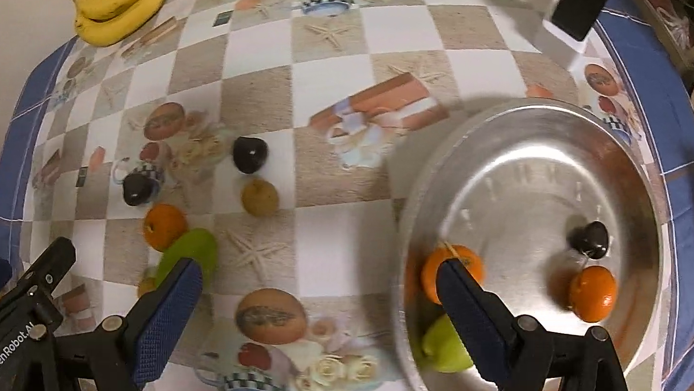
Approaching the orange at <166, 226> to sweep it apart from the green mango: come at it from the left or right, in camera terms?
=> right
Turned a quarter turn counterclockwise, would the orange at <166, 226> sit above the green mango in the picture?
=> no
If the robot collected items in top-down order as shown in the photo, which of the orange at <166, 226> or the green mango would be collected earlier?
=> the orange
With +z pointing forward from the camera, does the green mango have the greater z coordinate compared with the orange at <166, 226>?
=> no
